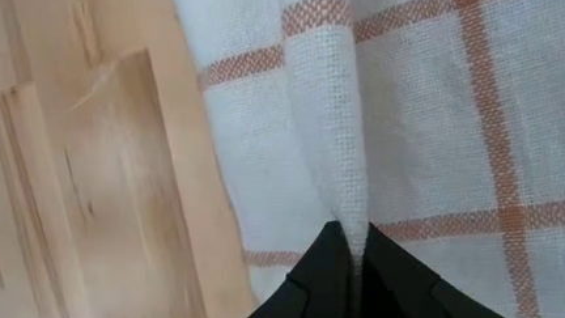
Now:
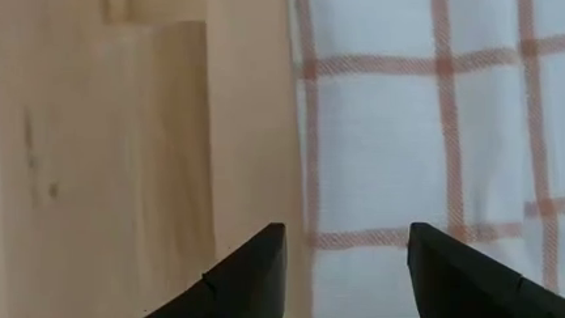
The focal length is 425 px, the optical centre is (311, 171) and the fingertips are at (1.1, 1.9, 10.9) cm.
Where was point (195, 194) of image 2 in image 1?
[170, 208]
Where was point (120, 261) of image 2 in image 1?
[137, 264]
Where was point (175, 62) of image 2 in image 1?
[135, 91]
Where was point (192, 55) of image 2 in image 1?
[144, 82]
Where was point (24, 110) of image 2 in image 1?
[64, 148]
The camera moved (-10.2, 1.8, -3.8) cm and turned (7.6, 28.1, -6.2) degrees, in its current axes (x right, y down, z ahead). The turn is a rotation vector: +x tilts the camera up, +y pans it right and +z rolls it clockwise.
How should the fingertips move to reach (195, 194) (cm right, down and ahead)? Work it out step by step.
Match in image 1: (170, 208)
Lens distortion: small
Corrected for the turn = (170, 208) rotated by (-7.6, -28.1, 6.2) degrees = (-153, 256)
Shift in x = -153 − 195 = -348 px
Pixels from centre = -153 − 311 = -464 px
Depth = (focal length × move right − pixels from centre × move ahead) / shift = (425 × (-10.2) − (-464) × (-3.8)) / (-348) = (-4335 − 1763.2) / (-348) = -6098.2 / (-348) = 17.5 cm
Right of the camera = (x − centre x) × depth / focal length = (195 − 311) × 17.5 / 425 = -4.8 cm
Down from the camera = (y − centre y) × depth / focal length = (194 − 171) × 17.5 / 425 = 0.9 cm
From the fingertips = (right, down, depth) − fingertips = (-4.8, 0.9, 17.5) − (1.1, 1.9, 10.9) = (-5.9, -1.0, 6.6) cm
If I closed now, would that point be between the fingertips? no
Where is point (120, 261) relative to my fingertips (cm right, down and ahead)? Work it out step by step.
Match in image 1: (137, 264)
Lens distortion: small
Corrected for the turn = (137, 264) rotated by (-7.6, -28.1, 6.2) degrees = (-244, 341)
Shift in x = -244 − 120 = -364 px
Pixels from centre = -244 − 311 = -555 px
Depth = (focal length × move right − pixels from centre × move ahead) / shift = (425 × (-10.2) − (-555) × (-3.8)) / (-364) = (-4335 − 2109) / (-364) = -6444 / (-364) = 17.7 cm
Right of the camera = (x − centre x) × depth / focal length = (120 − 311) × 17.7 / 425 = -8.0 cm
Down from the camera = (y − centre y) × depth / focal length = (261 − 171) × 17.7 / 425 = 3.7 cm
From the fingertips = (right, down, depth) − fingertips = (-8.0, 3.7, 17.7) − (1.1, 1.9, 10.9) = (-9.1, 1.8, 6.8) cm
If I closed now, would that point be between the fingertips? no
